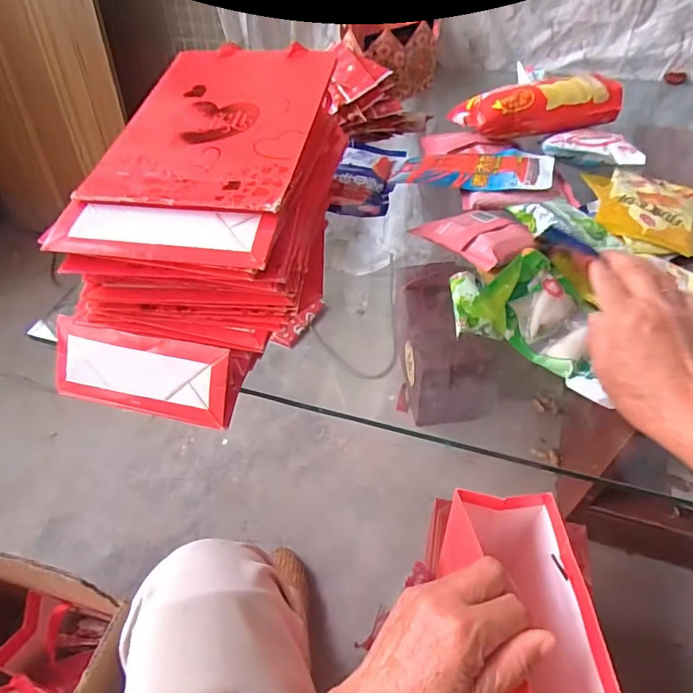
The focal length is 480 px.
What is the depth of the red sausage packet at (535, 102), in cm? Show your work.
Endpoints: (448, 118), (623, 88)
Actual size ≈ 24.4 cm
Apparent size = √((623 − 448)² + (118 − 88)²) = 178 px
Distance = focal length × actual size / apparent size = 480 × 24.4 / 178 = 65.8 cm
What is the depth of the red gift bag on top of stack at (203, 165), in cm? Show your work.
Endpoints: (42, 250), (334, 54)
Actual size ≈ 33.3 cm
Apparent size = √((334 − 42)² + (250 − 54)²) = 352 px
Distance = focal length × actual size / apparent size = 480 × 33.3 / 352 = 45.4 cm
